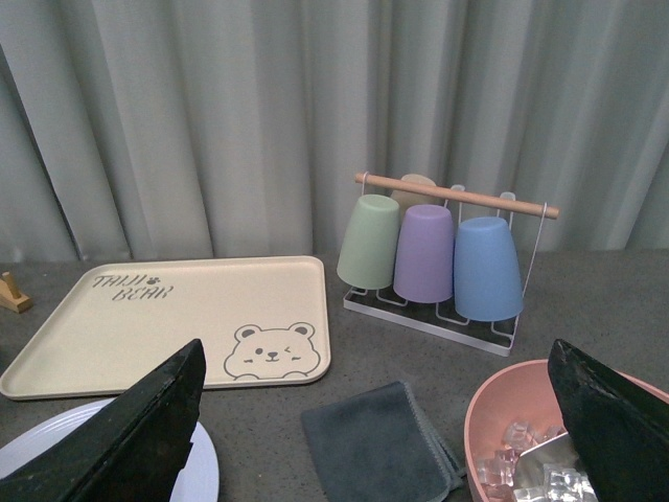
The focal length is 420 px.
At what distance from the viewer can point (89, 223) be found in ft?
2.237

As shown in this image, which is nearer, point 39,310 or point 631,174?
point 39,310

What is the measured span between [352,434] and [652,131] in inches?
24.88

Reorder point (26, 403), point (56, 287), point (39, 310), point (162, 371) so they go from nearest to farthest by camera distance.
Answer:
point (162, 371) < point (26, 403) < point (39, 310) < point (56, 287)

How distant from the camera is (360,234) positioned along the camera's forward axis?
51.7 cm

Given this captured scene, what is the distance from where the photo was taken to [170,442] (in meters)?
0.083

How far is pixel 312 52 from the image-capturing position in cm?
58.9

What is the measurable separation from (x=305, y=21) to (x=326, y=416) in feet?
1.656

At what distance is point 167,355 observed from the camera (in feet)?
1.699

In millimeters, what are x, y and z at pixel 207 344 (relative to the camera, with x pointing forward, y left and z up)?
(532, 163, -113)

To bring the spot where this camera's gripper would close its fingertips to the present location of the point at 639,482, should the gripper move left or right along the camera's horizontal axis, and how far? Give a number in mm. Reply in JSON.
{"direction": "right", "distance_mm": 47}

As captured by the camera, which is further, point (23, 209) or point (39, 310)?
point (23, 209)

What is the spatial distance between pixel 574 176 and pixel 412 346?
409 mm

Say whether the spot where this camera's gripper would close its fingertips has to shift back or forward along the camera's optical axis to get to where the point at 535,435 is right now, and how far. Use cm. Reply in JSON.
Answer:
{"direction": "forward", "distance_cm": 26.4}

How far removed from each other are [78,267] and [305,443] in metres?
0.534

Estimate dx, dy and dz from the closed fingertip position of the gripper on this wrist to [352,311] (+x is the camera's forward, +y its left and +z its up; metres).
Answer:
(0.486, -0.017, -0.055)

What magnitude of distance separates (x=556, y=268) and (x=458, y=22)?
0.408 metres

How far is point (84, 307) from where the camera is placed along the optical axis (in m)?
0.604

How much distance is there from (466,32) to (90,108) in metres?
0.562

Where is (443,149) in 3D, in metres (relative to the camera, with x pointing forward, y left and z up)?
(0.672, -0.176, 0.173)

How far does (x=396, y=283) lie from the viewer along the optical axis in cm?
52.6

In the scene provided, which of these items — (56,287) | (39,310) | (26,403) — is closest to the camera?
(26,403)

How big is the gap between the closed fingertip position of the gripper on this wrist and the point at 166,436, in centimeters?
4.7

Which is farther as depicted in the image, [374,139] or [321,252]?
[321,252]

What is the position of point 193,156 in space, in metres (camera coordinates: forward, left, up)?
(0.645, 0.219, 0.155)

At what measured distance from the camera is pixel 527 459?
328 millimetres

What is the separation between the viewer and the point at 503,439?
0.364 metres
